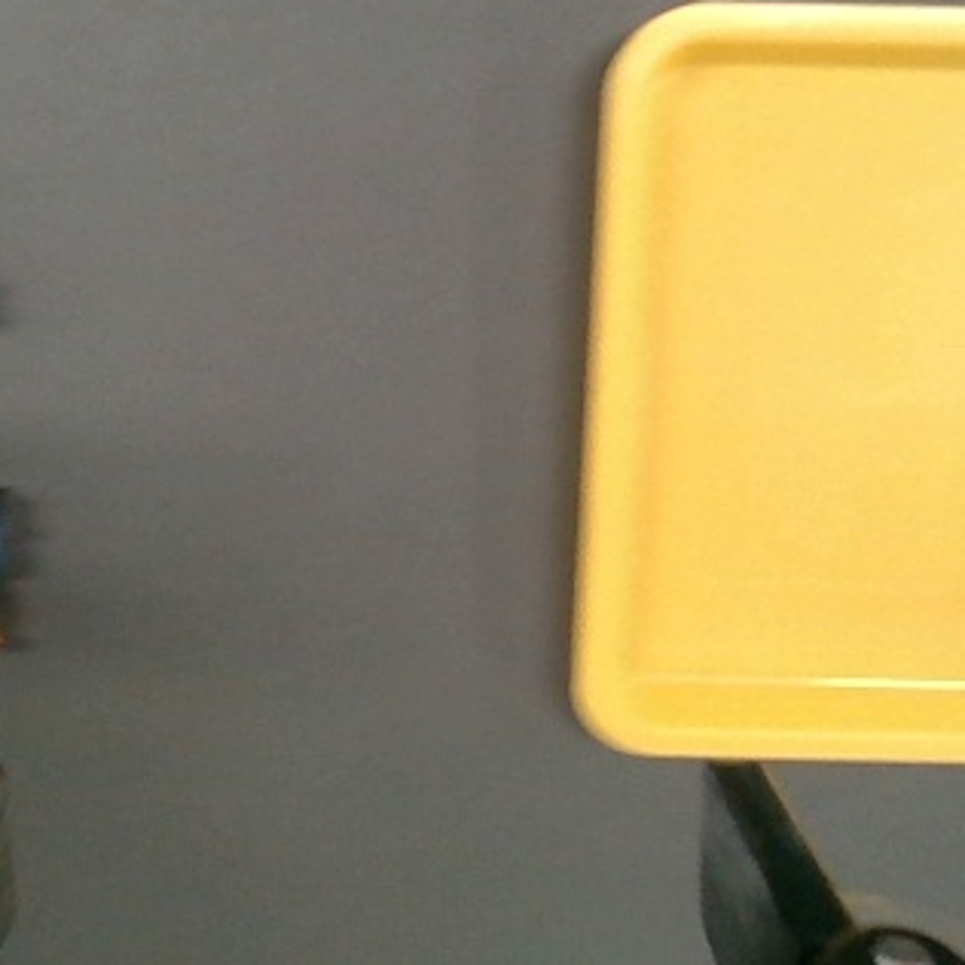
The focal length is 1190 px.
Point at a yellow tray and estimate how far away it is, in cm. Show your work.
Pixel: (929, 248)
Edges: (903, 758), (944, 11)
Apparent size = √((944 - 903)² + (758 - 11)²) = 748 px
Real size ≈ 33.2 cm
Depth = focal length · real size / apparent size = 1190 · 33.2 / 748 = 52.8 cm
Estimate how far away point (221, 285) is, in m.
0.527
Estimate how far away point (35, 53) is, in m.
0.505
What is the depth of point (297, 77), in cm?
50.4
